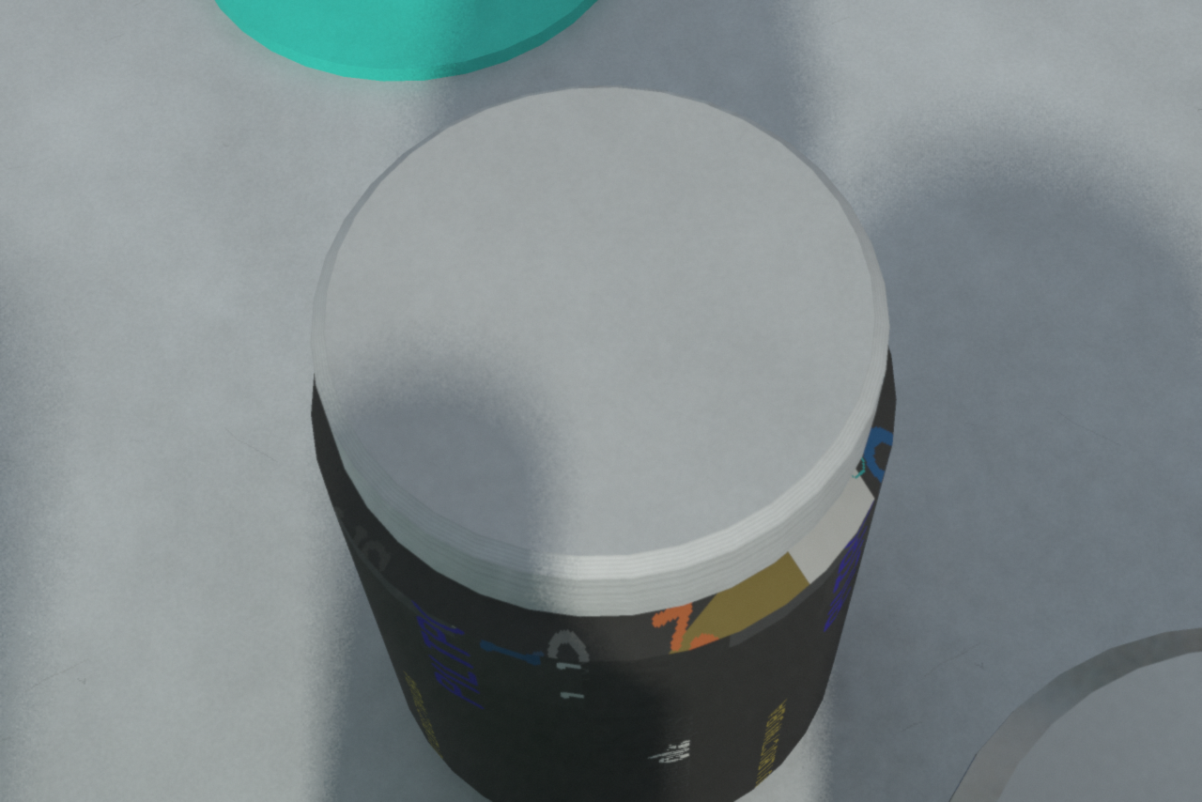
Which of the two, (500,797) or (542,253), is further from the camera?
(500,797)

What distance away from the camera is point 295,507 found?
1.029 feet

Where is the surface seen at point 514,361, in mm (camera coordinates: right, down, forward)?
(-10, -5, 204)

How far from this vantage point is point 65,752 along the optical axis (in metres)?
0.292

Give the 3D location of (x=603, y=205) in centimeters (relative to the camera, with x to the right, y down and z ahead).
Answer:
(0.0, -2.4, 21.4)

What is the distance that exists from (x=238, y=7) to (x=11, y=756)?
16.4 centimetres

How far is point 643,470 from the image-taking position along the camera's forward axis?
0.196 meters

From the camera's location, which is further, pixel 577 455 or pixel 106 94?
pixel 106 94

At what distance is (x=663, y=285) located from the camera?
20.8cm

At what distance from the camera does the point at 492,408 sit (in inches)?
7.91

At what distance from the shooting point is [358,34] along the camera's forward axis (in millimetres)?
362

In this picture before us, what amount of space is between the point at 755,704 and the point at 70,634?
0.131m

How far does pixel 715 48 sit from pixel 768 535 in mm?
190

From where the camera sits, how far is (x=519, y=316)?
20.7cm

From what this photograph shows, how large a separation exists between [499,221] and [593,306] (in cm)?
1.7

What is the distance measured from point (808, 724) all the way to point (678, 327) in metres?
0.100

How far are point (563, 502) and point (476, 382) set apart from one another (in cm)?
1.9

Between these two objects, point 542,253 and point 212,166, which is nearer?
point 542,253

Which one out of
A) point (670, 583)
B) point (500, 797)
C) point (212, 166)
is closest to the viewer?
point (670, 583)

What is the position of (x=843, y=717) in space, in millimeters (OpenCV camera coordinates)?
(41, 54, 292)

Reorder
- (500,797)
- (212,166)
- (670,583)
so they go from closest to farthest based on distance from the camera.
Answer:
(670,583) < (500,797) < (212,166)

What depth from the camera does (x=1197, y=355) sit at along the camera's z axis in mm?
324

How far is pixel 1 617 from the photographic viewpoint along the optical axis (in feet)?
0.999
